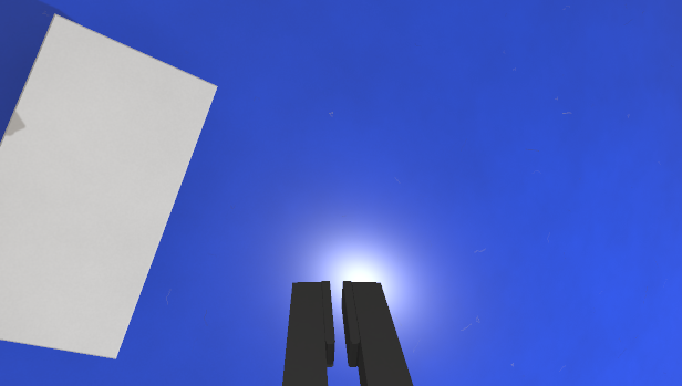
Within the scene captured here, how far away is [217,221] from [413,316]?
5.36 inches

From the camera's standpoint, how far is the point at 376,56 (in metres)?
0.251

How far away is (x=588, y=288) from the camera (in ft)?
1.178

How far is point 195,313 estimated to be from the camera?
0.700 ft

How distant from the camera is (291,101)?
228 millimetres

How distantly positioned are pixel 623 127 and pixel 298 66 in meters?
0.276

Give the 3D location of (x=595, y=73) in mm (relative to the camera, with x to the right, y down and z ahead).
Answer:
(185, -89, 344)

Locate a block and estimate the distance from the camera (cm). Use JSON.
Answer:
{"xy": [74, 197], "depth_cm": 13.4}

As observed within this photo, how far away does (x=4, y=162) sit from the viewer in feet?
0.408

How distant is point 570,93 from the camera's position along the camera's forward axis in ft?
1.090

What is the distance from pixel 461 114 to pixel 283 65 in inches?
4.75

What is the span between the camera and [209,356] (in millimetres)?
219

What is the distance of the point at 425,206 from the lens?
0.908 ft

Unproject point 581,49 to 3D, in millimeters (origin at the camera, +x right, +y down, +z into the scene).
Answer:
(172, -104, 334)
